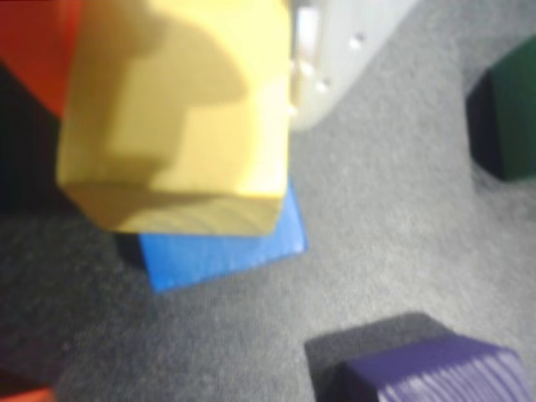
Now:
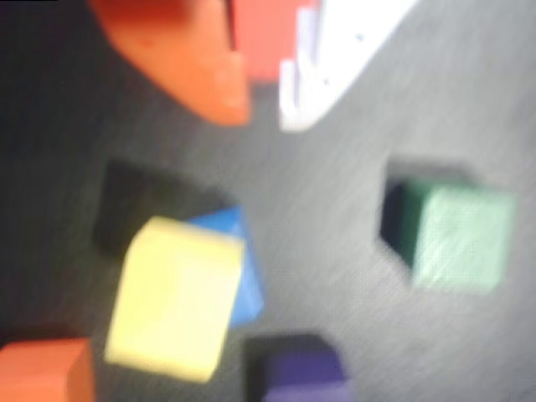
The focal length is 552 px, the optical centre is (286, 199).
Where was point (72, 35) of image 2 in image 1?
out of view
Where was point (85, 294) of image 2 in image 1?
out of view
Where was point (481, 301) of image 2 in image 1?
out of view
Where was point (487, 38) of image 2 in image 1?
out of view
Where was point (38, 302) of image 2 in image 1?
out of view
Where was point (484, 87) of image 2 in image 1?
out of view
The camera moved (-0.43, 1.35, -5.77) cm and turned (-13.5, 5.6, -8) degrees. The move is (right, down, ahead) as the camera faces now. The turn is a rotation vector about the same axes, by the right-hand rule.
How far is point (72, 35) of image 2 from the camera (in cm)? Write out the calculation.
Match in image 1: out of view, so can't triangulate
Estimated depth ≈ 14.3 cm
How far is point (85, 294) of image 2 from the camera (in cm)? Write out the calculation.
Match in image 1: out of view, so can't triangulate
Estimated depth ≈ 15.5 cm
